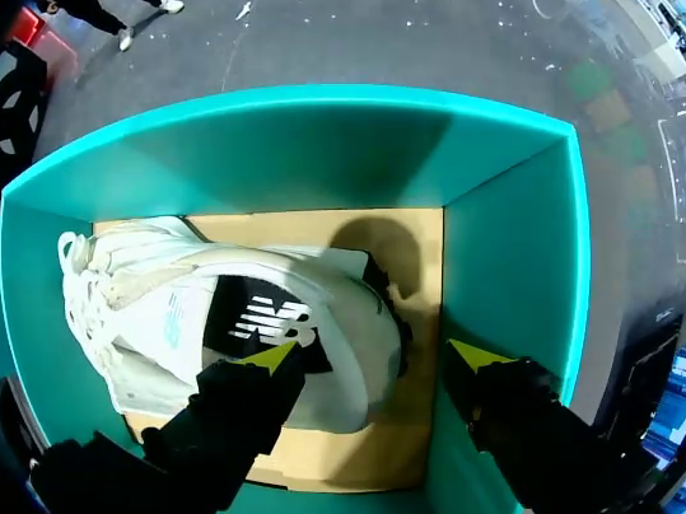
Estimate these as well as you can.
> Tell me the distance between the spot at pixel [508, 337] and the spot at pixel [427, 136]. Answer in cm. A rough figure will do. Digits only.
9
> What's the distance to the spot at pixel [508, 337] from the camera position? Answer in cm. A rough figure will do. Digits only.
10
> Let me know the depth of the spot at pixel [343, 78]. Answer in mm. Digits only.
201
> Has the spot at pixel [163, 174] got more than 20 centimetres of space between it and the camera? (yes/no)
no
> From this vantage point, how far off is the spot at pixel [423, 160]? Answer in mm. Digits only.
99
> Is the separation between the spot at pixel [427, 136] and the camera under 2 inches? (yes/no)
no
